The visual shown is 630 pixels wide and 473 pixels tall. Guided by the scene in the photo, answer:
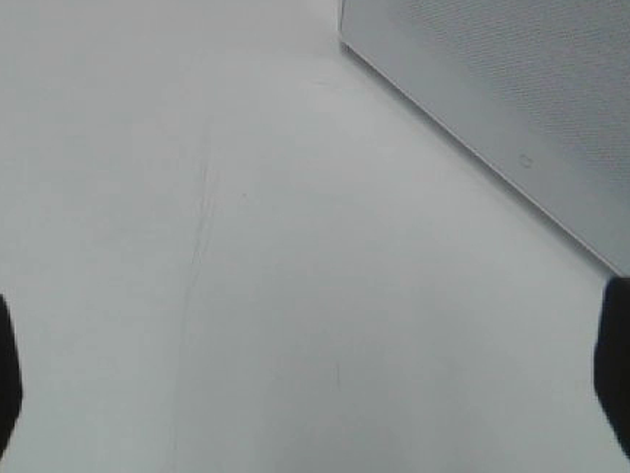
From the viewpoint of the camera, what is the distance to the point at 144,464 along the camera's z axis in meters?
0.362

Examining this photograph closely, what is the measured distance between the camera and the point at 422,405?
38.7 cm

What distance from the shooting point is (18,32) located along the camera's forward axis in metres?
0.538

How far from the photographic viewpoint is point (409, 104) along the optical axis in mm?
517

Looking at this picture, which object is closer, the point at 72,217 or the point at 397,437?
the point at 397,437

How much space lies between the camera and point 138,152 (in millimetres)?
476

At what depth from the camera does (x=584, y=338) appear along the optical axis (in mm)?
416

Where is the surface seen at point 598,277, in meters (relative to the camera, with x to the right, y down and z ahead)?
(0.171, 0.024, 0.439)

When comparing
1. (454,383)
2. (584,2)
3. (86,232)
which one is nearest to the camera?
(584,2)

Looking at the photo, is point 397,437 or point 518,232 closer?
point 397,437

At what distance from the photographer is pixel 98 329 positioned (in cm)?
40.2

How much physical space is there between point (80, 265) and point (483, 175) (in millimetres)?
263

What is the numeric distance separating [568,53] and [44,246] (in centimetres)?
31.7

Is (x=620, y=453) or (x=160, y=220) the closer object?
(x=620, y=453)

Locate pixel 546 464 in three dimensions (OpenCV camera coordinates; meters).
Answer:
(0.115, 0.112, 0.373)

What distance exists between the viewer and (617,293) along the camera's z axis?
11.7 cm

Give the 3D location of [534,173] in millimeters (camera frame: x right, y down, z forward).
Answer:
(136, -39, 444)

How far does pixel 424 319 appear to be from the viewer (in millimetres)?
416

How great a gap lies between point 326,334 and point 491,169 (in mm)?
169

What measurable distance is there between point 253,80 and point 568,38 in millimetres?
234

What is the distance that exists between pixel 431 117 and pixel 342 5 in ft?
0.352

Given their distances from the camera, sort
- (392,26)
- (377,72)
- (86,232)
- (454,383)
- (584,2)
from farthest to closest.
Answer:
(377,72) → (392,26) → (86,232) → (454,383) → (584,2)

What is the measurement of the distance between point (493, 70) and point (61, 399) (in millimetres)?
303
